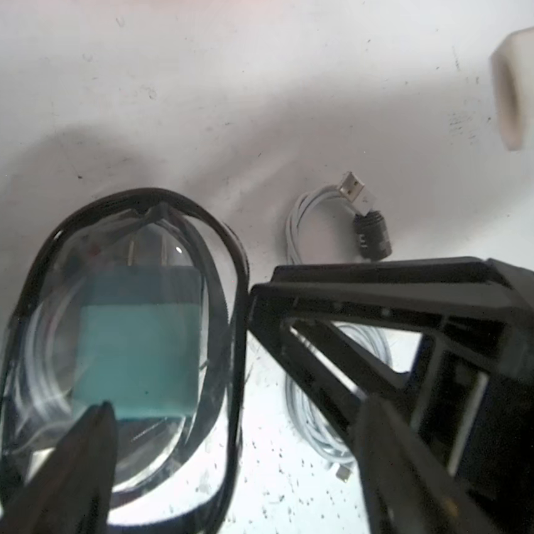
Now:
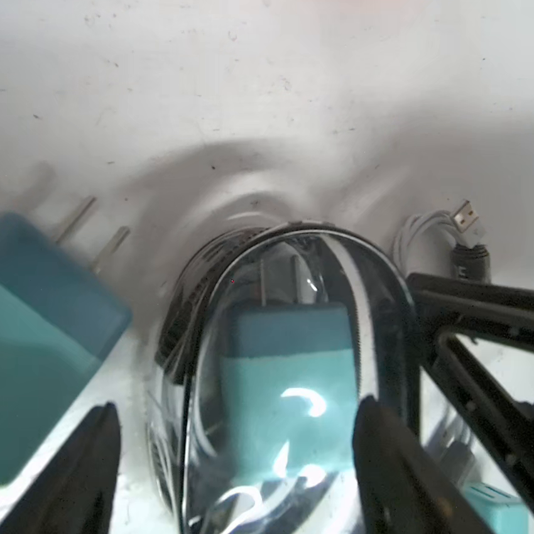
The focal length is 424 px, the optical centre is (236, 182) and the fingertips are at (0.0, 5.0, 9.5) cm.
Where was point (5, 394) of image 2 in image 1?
out of view
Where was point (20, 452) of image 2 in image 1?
out of view
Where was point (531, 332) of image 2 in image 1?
[352, 304]
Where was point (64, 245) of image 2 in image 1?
out of view
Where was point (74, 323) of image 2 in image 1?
out of view
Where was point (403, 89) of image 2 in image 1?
[280, 80]
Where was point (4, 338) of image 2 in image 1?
out of view
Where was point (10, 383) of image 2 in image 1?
out of view
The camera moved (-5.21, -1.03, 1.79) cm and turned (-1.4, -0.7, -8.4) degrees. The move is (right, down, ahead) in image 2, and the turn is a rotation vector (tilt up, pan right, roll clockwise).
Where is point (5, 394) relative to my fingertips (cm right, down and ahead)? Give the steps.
Same point in image 1: out of view, so can't triangulate
Estimated depth ≈ 9.4 cm
Right of the camera ≈ -5.1 cm
Down from the camera ≈ 4.4 cm
Offset = (right, down, depth) − fingertips = (-5.1, 4.4, 9.4) − (0.0, 5.0, 9.5) = (-5.1, -0.6, -0.1) cm
Is that point where the fingertips would close? no
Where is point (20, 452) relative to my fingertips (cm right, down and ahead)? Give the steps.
Same point in image 1: out of view, so can't triangulate
Estimated depth ≈ 9.6 cm
Right of the camera ≈ -4.9 cm
Down from the camera ≈ 5.7 cm
Offset = (right, down, depth) − fingertips = (-4.9, 5.7, 9.6) − (0.0, 5.0, 9.5) = (-4.9, 0.7, 0.1) cm
Is that point where the fingertips would close? maybe
